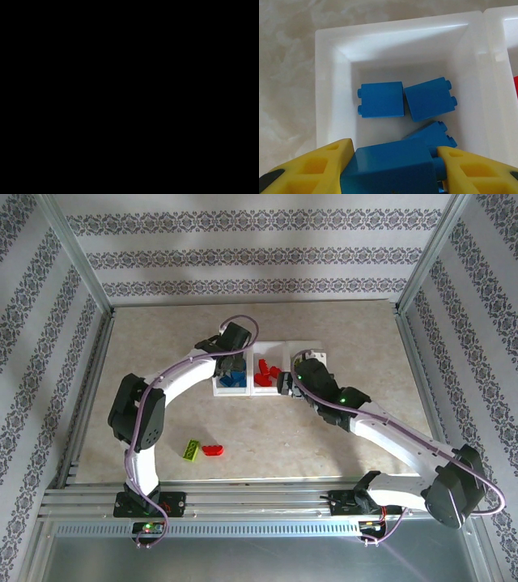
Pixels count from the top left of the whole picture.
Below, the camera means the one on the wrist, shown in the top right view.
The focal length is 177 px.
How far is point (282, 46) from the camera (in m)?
0.216
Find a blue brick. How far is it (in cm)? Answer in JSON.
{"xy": [390, 162], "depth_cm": 7.2}
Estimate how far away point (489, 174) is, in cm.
6.3
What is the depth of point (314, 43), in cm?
21.4
